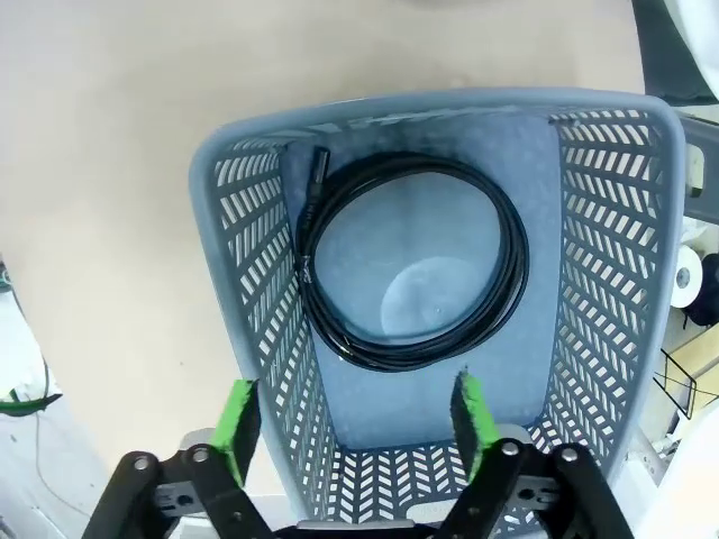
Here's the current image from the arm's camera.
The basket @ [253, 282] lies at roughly 19.5 centimeters from the camera.
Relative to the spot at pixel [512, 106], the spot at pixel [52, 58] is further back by 7.4 centimeters.
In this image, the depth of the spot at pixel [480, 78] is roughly 24.5 centimeters.
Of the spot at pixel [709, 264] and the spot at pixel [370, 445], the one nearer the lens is the spot at pixel [370, 445].
